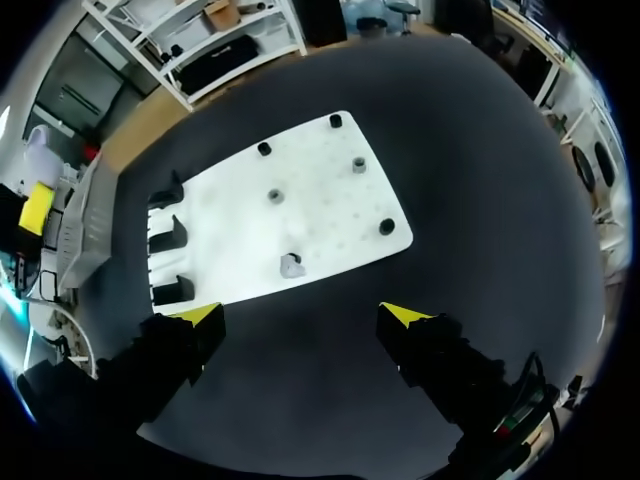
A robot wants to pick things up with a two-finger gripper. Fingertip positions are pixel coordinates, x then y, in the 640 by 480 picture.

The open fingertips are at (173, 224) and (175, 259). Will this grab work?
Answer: Yes

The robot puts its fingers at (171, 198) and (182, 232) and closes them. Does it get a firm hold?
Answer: No

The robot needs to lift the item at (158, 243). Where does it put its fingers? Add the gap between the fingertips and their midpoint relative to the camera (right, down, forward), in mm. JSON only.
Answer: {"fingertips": [[168, 223], [178, 263]], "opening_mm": 58, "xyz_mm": [-156, 11, 209]}

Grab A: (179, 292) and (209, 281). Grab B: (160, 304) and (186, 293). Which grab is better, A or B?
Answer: A

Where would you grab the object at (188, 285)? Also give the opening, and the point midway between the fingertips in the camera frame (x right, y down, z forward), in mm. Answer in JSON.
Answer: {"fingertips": [[178, 295], [211, 281]], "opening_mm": 52, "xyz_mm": [-114, 57, 185]}

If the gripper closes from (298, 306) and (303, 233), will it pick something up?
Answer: Yes

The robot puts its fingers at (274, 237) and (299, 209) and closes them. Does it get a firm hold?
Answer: No

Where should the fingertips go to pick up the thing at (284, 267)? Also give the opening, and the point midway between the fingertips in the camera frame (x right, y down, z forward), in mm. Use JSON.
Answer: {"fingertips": [[291, 293], [305, 246]], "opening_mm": 39, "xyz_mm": [-7, 29, 166]}

